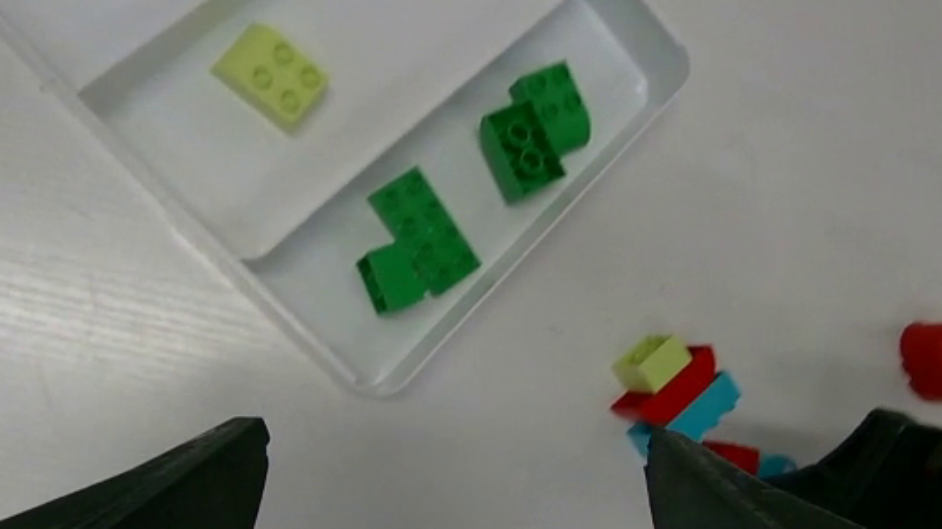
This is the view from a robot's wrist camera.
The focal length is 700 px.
How far forward along the gripper's axis does the lime brick @ (263, 68) sit relative to the gripper's fingertips? No need to be exact.
9 inches.
Would moving the gripper 20 inches in its pointing direction leave it still before the green lego @ (549, 90)? Return a boolean.
False
Estimate how far the lime brick @ (263, 68) sits to the left or right of the gripper tips. No need to be exact.
4 inches left.
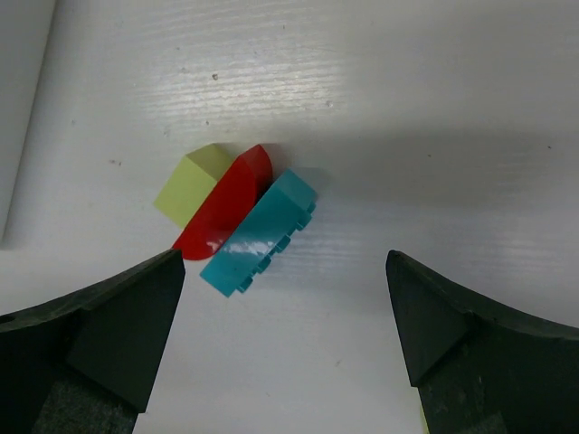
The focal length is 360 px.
Would moving the gripper 0.4 inches in its pointing direction leave it still before the teal lego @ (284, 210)? Return a boolean.
True
